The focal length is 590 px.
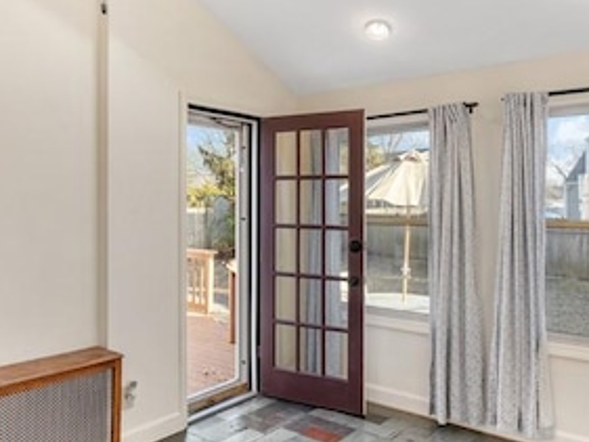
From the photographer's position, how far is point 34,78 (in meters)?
2.79

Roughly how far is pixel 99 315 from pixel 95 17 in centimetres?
165

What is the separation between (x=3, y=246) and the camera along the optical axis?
2697mm

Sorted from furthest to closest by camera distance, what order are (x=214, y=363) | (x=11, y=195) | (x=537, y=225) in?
(x=214, y=363)
(x=537, y=225)
(x=11, y=195)

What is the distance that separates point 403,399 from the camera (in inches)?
161

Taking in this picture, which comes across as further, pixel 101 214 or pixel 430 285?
pixel 430 285

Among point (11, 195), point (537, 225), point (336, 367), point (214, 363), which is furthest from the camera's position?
point (214, 363)

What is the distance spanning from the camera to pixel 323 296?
4.12 m

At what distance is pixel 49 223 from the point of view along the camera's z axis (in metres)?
2.90

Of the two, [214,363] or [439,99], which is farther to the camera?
[214,363]

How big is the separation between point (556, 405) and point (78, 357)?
2.66 metres

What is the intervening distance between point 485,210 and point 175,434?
7.62ft

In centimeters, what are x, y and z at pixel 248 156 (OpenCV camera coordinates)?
(-36, -49, 432)

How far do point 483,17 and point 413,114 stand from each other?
79cm

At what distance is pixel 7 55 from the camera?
2.68 metres

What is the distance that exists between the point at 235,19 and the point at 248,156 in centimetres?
100

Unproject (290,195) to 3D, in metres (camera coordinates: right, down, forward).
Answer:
(-0.05, -0.19, 4.27)

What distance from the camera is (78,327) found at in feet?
10.1

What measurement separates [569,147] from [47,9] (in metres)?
2.97

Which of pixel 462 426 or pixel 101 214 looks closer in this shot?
pixel 101 214

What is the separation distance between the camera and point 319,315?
4.15 m

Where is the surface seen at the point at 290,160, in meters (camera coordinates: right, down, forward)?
(-0.05, -0.44, 4.23)

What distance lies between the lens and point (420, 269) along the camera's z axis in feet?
13.5
